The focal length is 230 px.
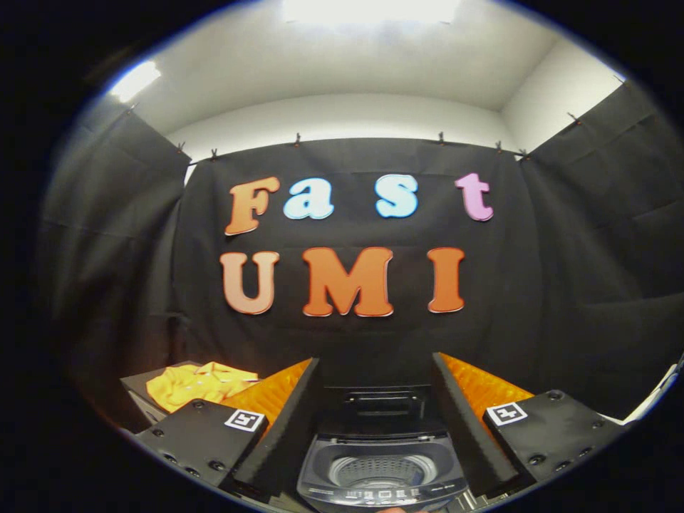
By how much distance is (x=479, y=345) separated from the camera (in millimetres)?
931

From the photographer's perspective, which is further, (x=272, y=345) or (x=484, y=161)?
(x=484, y=161)

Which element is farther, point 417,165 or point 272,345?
point 417,165

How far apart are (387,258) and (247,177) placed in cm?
104.0

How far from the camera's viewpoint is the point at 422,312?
98.9 cm

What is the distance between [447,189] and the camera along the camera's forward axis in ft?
3.780

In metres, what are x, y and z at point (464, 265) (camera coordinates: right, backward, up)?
(0.594, -1.032, -0.046)

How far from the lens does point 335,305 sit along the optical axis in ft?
3.353

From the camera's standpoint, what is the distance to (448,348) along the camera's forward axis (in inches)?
37.04

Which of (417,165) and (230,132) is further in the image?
(230,132)

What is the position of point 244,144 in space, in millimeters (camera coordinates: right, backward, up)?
(-823, -1589, 1035)

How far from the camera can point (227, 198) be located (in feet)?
4.200

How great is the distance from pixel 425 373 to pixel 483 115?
246.4cm

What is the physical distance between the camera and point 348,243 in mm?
1095

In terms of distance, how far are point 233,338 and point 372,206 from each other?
3.465ft

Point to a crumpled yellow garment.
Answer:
(197, 384)

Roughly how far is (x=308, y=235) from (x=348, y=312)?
0.462 m

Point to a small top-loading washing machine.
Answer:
(382, 479)

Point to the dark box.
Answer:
[144,398]

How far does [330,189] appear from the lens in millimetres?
1220
